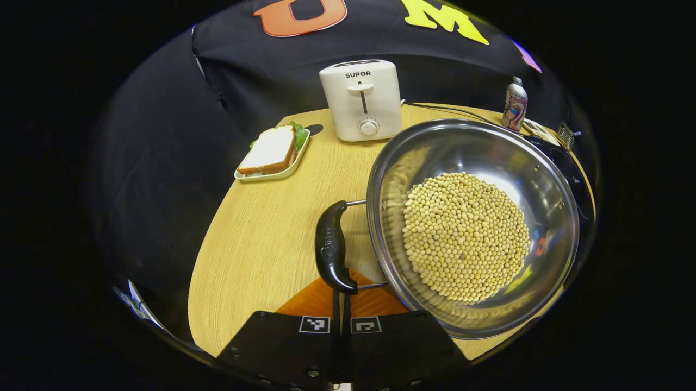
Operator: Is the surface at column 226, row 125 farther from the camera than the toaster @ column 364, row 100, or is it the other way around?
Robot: surface at column 226, row 125
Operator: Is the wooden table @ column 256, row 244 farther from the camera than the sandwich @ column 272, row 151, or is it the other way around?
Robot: sandwich
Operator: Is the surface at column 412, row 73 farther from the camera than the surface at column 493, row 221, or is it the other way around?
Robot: surface at column 412, row 73
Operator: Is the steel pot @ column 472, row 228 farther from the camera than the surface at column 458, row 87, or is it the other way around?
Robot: surface at column 458, row 87
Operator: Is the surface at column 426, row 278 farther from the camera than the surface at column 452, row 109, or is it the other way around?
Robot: surface at column 452, row 109
